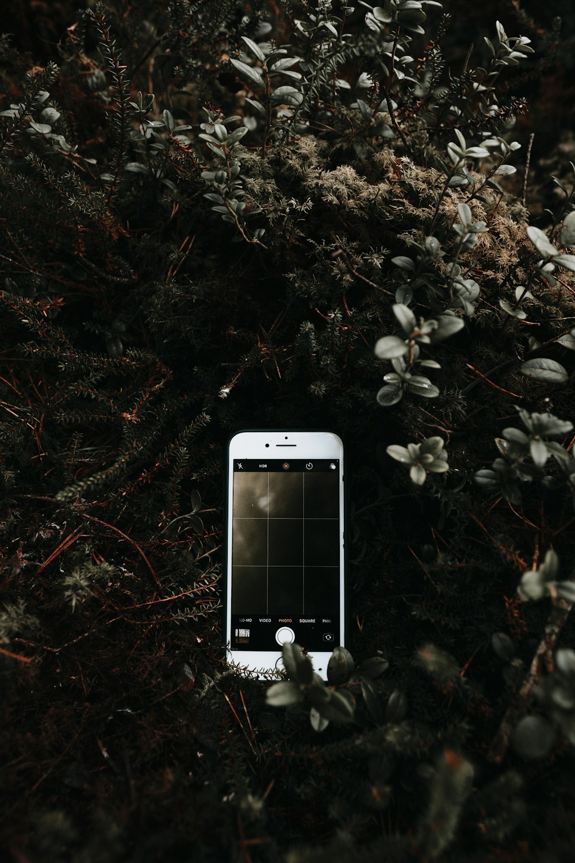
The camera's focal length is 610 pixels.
1. Any idea how wide the white iphone is?
1. 0.065m
2. 0.017m
3. 0.034m
4. 0.009m
1. 0.065m
2. I'm about to grab the white phone frame. How wide is it?
1. 0.065m
2. 0.039m
3. 0.108m
4. 0.024m
1. 0.065m
3. What is the distance between the camera and the white phone frame?
1. 0.553m
2. 0.346m
2. 0.346m
4. Need the white phone frame's length.
1. 0.139m
2. 0.085m
1. 0.139m
